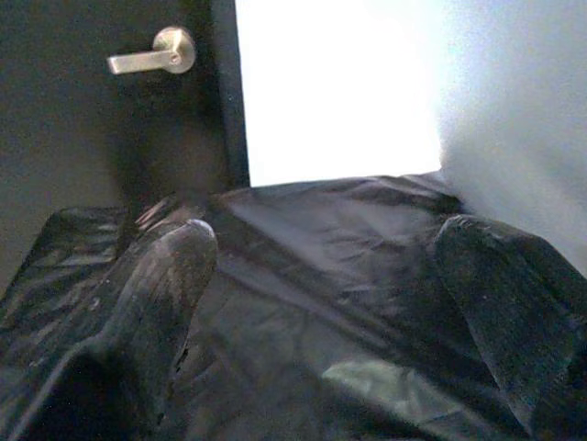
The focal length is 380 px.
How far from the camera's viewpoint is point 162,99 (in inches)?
22.33

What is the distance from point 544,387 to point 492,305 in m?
0.02

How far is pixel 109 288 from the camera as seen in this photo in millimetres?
65

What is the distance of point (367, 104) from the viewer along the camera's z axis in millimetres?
547

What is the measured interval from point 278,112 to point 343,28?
0.462 feet

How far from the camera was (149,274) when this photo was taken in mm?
70

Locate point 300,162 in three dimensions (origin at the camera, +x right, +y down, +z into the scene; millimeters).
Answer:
(4, -87, 571)

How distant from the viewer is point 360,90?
53.6cm

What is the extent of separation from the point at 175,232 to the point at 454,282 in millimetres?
69

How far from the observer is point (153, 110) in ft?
1.88

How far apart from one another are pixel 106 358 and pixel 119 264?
0.060 feet

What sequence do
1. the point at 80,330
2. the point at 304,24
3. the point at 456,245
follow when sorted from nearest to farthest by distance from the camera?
the point at 80,330, the point at 456,245, the point at 304,24

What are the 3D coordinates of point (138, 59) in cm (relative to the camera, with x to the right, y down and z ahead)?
(-22.9, -22.9, 53.2)

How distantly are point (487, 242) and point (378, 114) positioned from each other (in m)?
0.51

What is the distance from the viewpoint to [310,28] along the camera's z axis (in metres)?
0.49

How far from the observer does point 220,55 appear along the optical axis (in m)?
0.51

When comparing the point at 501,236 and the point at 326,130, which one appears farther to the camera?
the point at 326,130

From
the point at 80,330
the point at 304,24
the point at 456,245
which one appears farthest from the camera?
the point at 304,24

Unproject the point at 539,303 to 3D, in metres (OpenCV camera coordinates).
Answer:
(0.042, 0.015, 0.065)

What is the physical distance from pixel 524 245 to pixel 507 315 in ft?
0.05

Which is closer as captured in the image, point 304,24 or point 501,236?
point 501,236

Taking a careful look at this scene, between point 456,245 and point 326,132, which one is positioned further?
point 326,132

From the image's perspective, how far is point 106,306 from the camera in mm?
62
